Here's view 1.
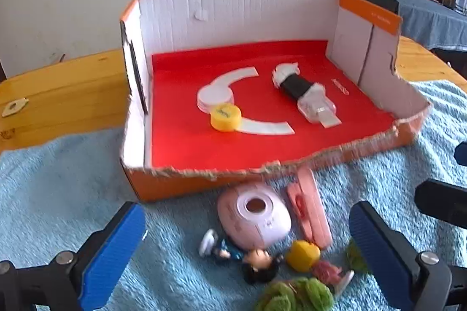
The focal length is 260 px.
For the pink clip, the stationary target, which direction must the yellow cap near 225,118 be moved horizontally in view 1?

Right.

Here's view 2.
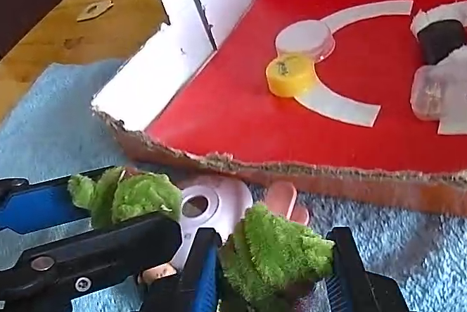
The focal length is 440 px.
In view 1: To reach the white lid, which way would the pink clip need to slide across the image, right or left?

Left.

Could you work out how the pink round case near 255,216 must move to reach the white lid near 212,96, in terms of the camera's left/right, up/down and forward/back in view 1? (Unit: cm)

4.1 centimeters left, 9.2 centimeters up, 11.2 centimeters forward.

